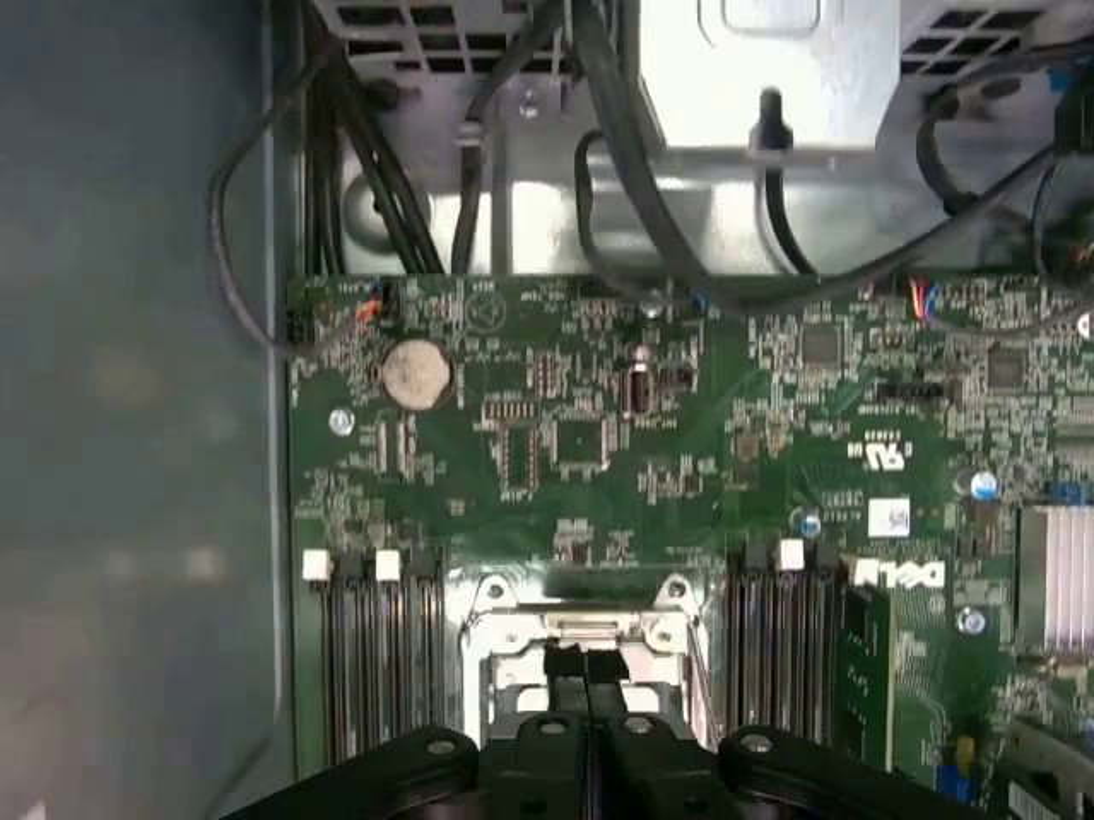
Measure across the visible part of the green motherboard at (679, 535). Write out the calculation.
Real size ≈ 23.6 cm
Edge pixels: (293, 525), (1065, 546)
Size in pixels = √((1065 - 293)² + (546 - 525)²) = 772 px
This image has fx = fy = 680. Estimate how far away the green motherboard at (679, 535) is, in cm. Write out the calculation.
Depth = focal length × real size / size in pixels = 680 × 23.6 / 772 = 20.8 cm
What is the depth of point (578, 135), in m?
0.22
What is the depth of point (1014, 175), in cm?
18.9
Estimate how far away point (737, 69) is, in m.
0.12
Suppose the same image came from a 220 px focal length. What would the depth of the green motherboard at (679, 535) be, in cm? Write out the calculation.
Depth = focal length × real size / size in pixels = 220 × 23.6 / 772 = 6.7 cm
